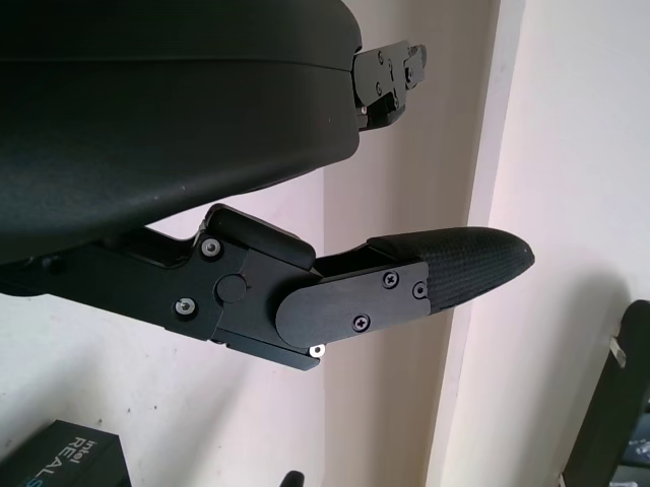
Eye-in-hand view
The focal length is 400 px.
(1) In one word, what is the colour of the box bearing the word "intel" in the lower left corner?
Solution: Black
(2) what's the real distance the box at <71, 463> to pixel <58, 386>
[m]
Solution: Approximately 0.039m
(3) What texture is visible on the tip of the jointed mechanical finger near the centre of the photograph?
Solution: The fingertip has a fine, grid-like textured surface.
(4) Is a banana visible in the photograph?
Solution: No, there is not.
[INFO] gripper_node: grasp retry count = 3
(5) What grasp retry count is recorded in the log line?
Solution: 3
(6) Which sits further from the lens, pixel <90, 362> or pixel <591, 342>?
Solution: Pixel <591, 342>
